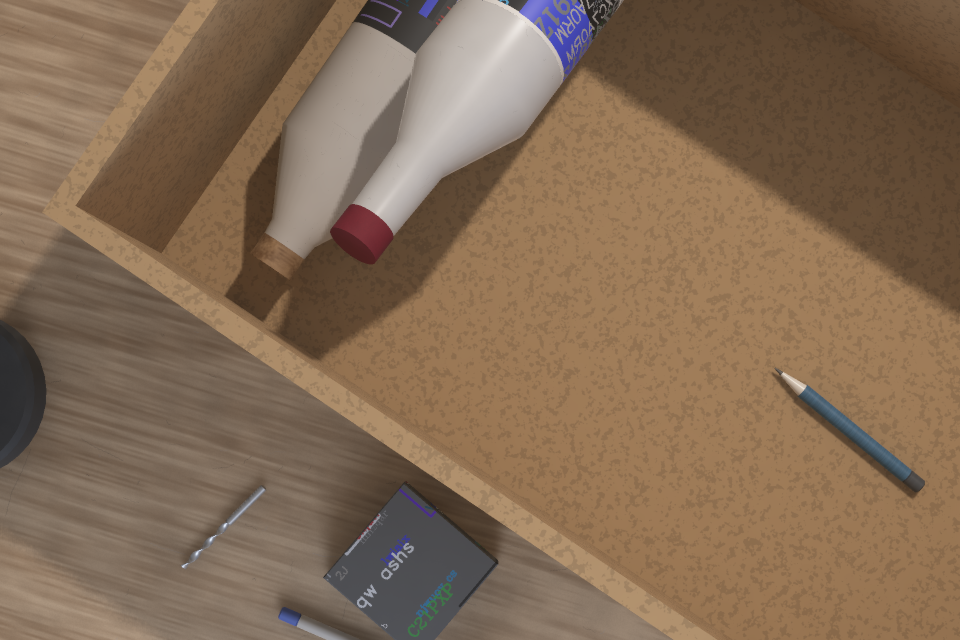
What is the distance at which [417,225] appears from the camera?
1012 mm

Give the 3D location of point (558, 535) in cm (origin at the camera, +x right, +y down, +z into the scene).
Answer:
(4.0, 11.0, 78.3)

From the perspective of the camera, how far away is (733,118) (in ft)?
3.340

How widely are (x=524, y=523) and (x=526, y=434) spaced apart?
22.2 centimetres

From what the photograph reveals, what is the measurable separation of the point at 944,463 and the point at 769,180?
0.217m

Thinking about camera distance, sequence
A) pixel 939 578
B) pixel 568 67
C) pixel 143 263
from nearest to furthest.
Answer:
pixel 143 263, pixel 568 67, pixel 939 578

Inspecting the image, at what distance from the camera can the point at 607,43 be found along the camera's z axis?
1.021 metres

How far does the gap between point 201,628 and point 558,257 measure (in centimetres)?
33.5

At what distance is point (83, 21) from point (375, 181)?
12.27 inches

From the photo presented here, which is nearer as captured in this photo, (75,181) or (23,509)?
(75,181)

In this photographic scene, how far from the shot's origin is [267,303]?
1.009 metres

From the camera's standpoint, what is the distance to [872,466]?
1002mm

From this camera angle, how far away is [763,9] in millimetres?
1023

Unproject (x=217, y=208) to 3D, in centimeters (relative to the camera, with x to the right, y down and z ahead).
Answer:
(-17.3, -7.4, 101.3)

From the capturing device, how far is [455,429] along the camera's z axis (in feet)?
3.291

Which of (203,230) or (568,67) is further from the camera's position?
(203,230)

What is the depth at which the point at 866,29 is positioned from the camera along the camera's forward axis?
0.994m
